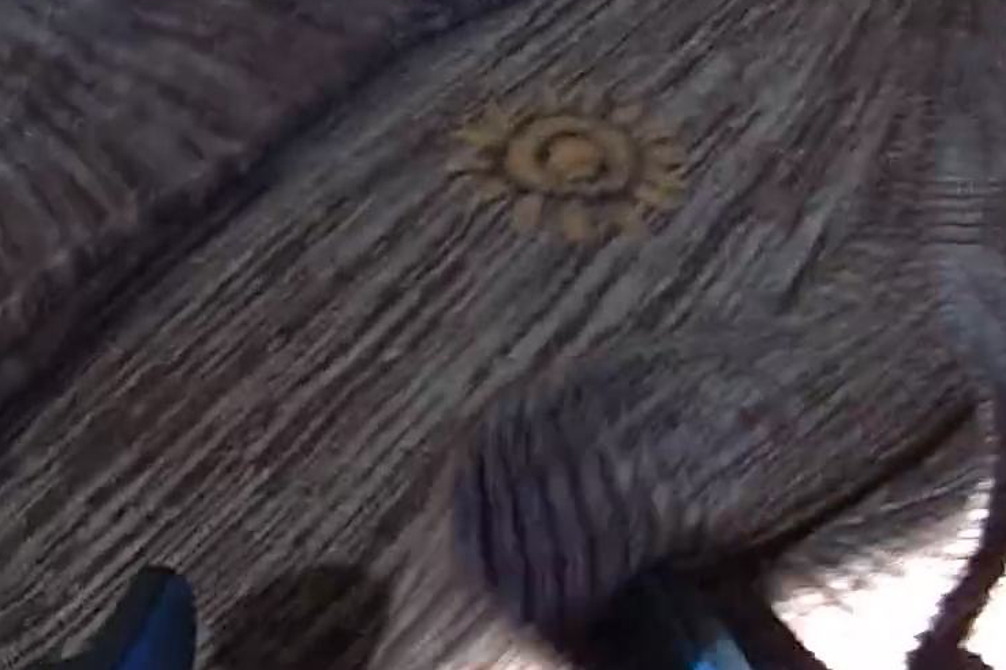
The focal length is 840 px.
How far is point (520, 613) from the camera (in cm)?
12.0
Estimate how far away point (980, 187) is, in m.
0.173
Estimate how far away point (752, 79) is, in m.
0.199
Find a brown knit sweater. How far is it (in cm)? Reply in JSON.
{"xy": [489, 193], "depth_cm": 17.7}
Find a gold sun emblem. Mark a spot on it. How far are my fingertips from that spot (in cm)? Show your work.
Where the fingertips would meet: pixel (408, 591), depth ≈ 13.1 cm
Gold sun emblem: pixel (587, 168), depth ≈ 18.0 cm
Forward = object depth − fingertip depth = 18.0 − 13.1 = 4.9 cm
Right of the fingertips ≈ 4.0 cm
Down from the fingertips ≈ -8.0 cm
Straight-line distance = √(forward² + right² + down²) = √(4.9² + 4.0² + (-8.0)²) = 10.2 cm
